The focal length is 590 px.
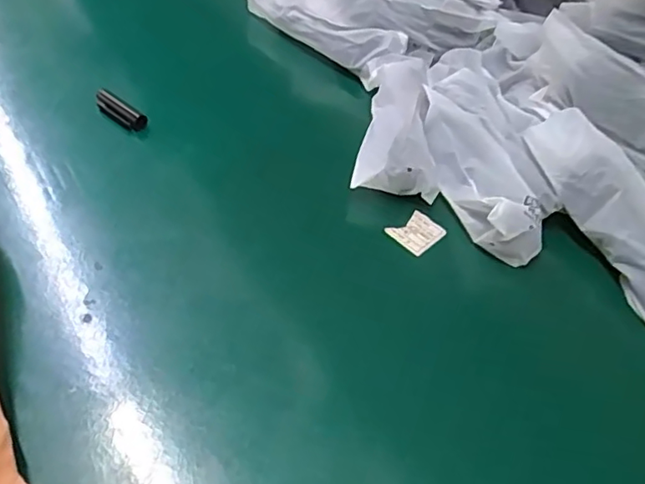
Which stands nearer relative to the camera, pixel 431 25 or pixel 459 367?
pixel 431 25

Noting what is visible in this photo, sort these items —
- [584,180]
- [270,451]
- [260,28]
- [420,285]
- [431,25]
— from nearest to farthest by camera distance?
[584,180] → [431,25] → [260,28] → [420,285] → [270,451]

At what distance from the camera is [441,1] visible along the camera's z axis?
390mm

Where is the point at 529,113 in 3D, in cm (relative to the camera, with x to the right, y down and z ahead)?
(12.3, -7.7, 35.1)

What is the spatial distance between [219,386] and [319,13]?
2.146 ft

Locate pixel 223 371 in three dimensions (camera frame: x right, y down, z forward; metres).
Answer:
(-0.152, 0.199, 0.904)

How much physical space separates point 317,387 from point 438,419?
0.177 m

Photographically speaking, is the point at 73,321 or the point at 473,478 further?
the point at 73,321

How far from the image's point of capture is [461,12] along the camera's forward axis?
15.33 inches

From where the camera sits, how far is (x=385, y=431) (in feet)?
2.528

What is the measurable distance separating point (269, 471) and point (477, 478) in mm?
324

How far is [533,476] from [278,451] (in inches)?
14.72

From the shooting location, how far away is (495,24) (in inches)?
15.03

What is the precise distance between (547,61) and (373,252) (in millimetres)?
306

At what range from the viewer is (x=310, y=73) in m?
0.475

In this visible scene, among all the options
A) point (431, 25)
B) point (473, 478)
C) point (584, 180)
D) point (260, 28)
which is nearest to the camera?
point (584, 180)

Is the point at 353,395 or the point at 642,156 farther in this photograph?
the point at 353,395

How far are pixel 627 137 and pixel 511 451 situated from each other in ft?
1.506

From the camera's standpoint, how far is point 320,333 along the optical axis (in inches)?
30.56

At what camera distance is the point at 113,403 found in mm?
937

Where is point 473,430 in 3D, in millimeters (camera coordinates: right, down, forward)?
(178, 222, 696)

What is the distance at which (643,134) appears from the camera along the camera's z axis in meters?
0.322

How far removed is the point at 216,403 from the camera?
3.018 ft
